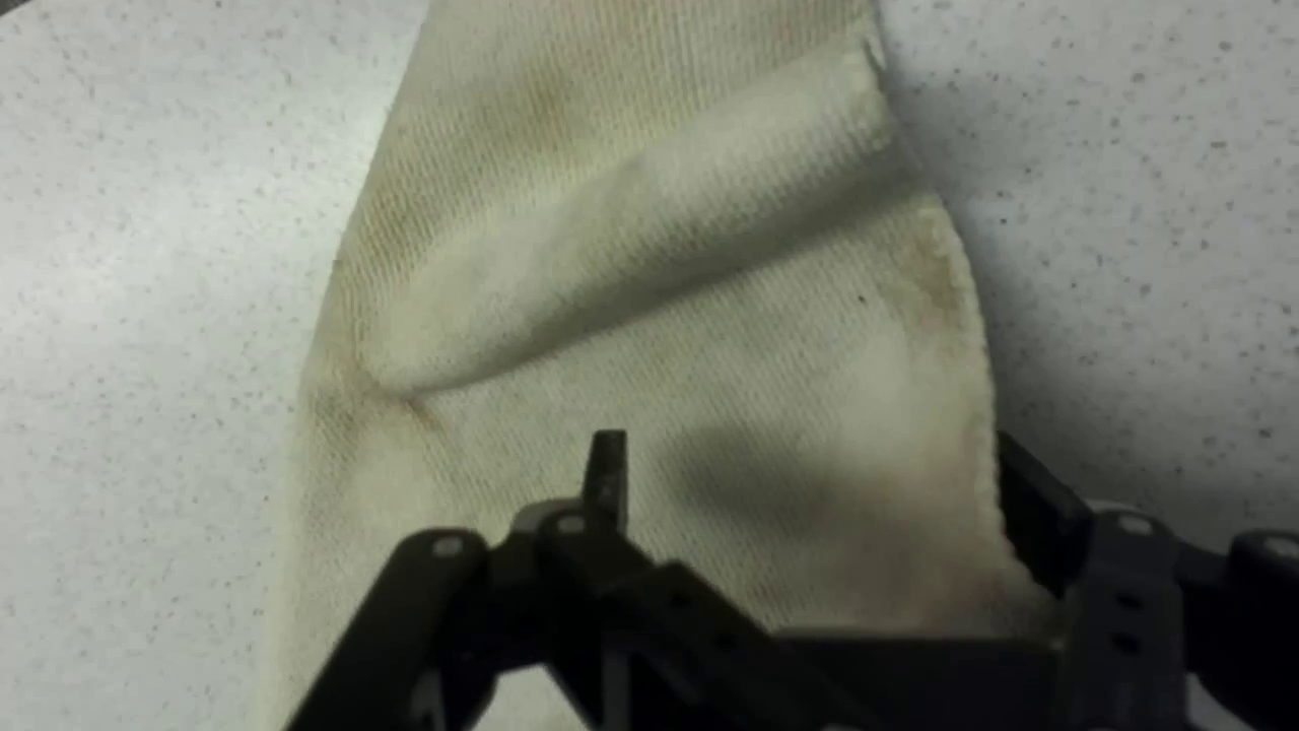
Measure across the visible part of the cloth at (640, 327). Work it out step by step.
True span ≈ 16.7 cm
Endpoints: (304, 370), (973, 285)
Span in the image = √((973 − 304)² + (370 − 285)²) = 674 px
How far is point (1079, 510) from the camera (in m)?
0.126
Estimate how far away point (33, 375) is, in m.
0.246
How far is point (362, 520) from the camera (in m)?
0.211
